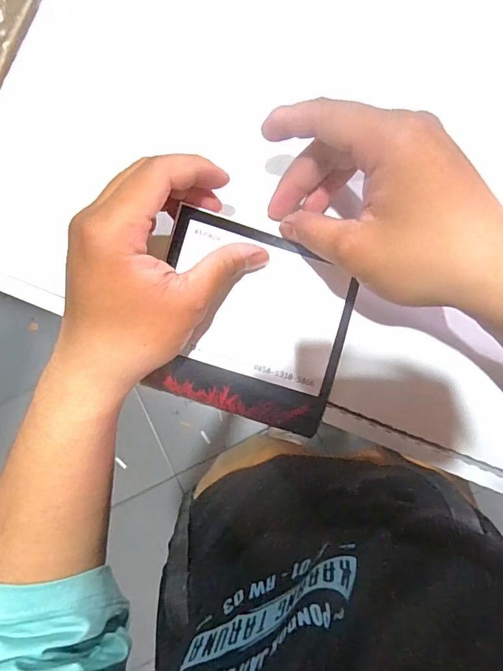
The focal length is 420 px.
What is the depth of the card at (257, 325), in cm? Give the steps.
Edges: (165, 258), (351, 317)
Real span ≈ 10.4 cm
Span in pixels = sqrt((351 - 165)^2 + (317 - 258)^2) = 195 px
Distance = focal length * real span / span in pixels = 420 * 10.4 / 195 = 22.4 cm
